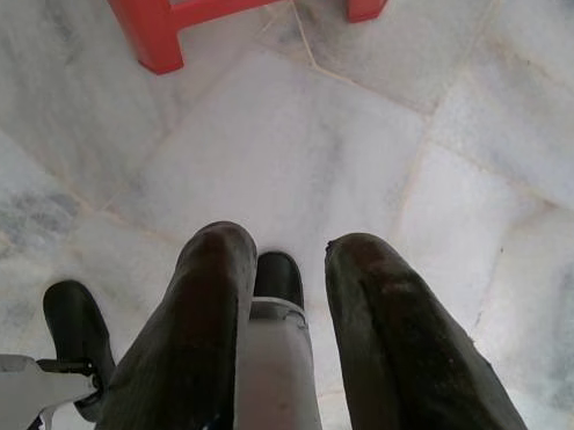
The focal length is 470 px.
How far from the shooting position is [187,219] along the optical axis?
626 mm

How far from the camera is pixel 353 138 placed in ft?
2.059

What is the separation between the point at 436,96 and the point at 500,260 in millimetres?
234

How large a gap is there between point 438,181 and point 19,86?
0.595m

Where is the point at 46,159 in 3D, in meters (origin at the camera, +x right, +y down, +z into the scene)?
(-0.336, -0.078, 0.627)

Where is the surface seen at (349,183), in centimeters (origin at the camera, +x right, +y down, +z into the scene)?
(8.1, -4.2, 62.7)

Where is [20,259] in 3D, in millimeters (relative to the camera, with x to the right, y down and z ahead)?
(-374, 62, 625)

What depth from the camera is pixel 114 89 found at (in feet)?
2.072

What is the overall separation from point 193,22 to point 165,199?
9.11 inches

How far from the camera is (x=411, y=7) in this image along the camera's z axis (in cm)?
63.3

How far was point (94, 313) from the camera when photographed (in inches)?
24.10

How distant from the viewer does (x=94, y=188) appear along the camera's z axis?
62.6 centimetres

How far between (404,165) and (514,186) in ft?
0.504

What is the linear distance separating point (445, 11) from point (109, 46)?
1.513 ft

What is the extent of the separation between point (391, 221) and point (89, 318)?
1.388 ft

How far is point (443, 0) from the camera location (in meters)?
0.634

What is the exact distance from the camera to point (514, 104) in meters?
0.637

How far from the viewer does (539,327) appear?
62.8 cm
